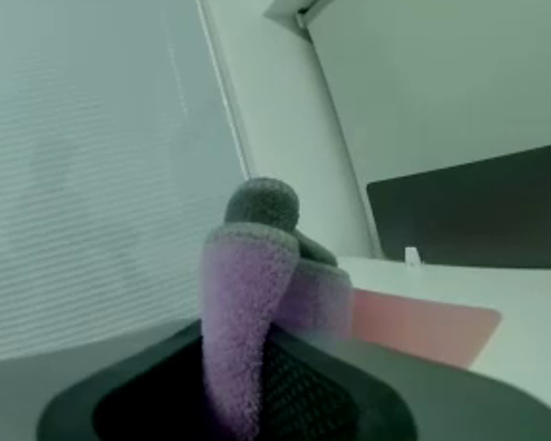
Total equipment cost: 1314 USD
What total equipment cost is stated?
The stated total equipment cost is 1314 USD.
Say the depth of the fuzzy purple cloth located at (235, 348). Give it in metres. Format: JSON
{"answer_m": 0.085}
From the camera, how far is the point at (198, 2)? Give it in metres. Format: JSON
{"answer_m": 0.908}
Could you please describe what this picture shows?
A fuzzy purple and grey cloth is held by a dark gripper in a pale room, with a window covering on the left, a dark panel on the right and a flat reddish object behind the cloth.
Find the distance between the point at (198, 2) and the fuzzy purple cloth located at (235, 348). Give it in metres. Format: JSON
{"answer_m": 1.235}
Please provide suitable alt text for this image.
A gripper holding a fuzzy purple and grey cloth in a pale room.
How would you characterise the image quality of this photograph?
The image is somewhat soft and hazy, with a greenish tint.
